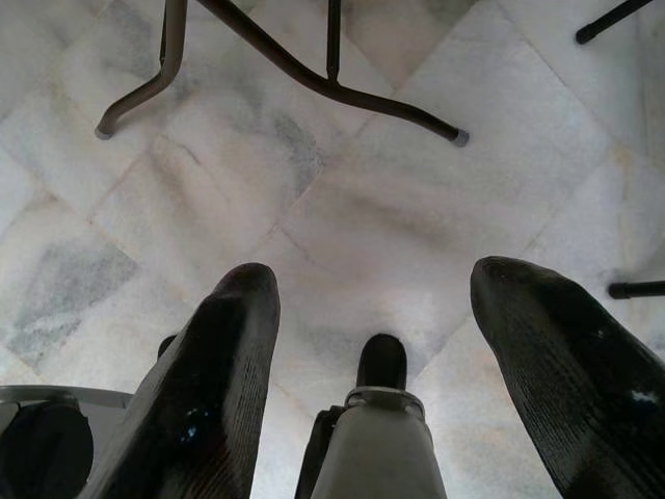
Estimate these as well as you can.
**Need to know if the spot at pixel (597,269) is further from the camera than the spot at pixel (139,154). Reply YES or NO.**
NO

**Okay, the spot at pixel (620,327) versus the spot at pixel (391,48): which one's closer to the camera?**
Of the spot at pixel (620,327) and the spot at pixel (391,48), the lower depth value goes to the spot at pixel (620,327).

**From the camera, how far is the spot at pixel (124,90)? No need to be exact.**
Looking through the camera, the spot at pixel (124,90) is about 76 cm away.

